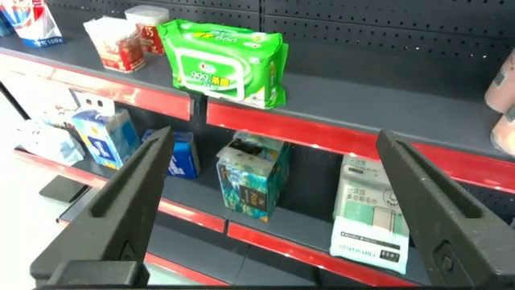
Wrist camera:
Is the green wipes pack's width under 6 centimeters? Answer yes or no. No
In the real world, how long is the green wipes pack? Around 18.7 centimeters long.
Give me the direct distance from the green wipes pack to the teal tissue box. About 30.0 centimeters, straight-line.
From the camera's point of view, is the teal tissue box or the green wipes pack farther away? Looks like the teal tissue box.
